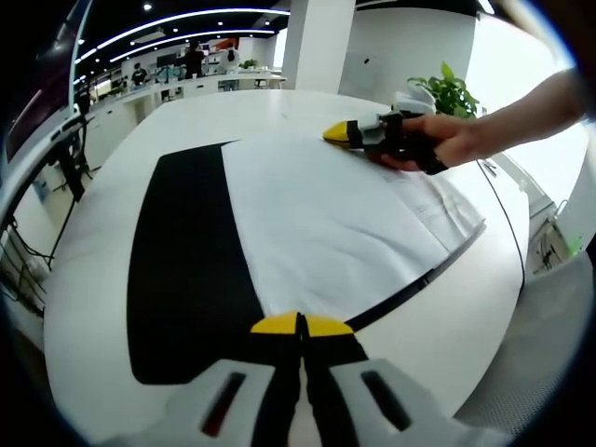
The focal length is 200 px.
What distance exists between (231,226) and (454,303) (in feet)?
0.745

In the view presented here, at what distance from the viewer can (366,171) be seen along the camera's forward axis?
258 millimetres

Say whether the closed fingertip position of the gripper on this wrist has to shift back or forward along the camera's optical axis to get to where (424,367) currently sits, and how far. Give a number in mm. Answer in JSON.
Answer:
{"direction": "back", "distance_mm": 21}

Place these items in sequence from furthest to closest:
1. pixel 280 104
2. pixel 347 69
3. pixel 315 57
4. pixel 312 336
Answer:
pixel 347 69 > pixel 315 57 > pixel 280 104 > pixel 312 336

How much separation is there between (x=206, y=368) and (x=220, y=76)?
277.2cm

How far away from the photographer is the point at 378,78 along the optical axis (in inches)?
88.76

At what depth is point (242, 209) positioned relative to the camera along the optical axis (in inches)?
7.28

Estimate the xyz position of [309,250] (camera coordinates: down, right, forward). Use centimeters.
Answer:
(2.2, 0.8, 15.8)

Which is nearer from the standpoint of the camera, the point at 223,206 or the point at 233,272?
the point at 233,272

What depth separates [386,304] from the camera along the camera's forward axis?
0.437 feet

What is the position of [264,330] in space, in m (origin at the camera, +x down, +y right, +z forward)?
(0.054, -0.019, 0.089)

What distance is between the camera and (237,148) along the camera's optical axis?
10.98 inches

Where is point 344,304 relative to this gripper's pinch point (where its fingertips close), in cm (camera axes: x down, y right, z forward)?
(-0.1, 2.7, 1.3)

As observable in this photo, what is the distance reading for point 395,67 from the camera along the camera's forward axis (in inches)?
75.44

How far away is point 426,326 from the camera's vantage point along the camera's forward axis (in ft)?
0.393

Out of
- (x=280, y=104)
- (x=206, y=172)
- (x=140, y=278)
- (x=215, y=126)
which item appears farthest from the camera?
(x=280, y=104)

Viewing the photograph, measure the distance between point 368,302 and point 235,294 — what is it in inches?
3.80

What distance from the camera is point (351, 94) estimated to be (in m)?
2.858

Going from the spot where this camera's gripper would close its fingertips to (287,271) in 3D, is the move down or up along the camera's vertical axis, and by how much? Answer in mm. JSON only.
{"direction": "up", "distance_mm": 23}

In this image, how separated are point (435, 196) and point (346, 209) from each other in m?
0.165

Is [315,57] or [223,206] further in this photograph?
[315,57]

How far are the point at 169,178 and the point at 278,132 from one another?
22.0 cm

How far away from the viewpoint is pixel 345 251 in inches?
6.30

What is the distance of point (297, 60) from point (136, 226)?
112.93 inches

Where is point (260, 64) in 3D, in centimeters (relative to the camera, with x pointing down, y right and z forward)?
(-513.3, -129.1, 468.7)

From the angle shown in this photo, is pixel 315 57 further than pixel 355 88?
No

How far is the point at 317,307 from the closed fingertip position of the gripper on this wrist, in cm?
1.3
